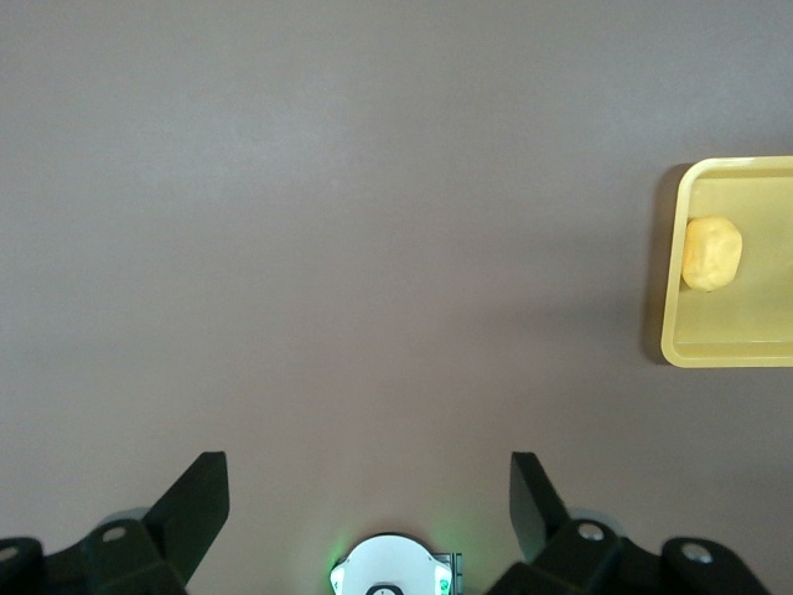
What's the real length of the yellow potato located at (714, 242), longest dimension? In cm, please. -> 9.1 cm
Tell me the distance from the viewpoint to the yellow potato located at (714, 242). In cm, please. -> 56.5 cm
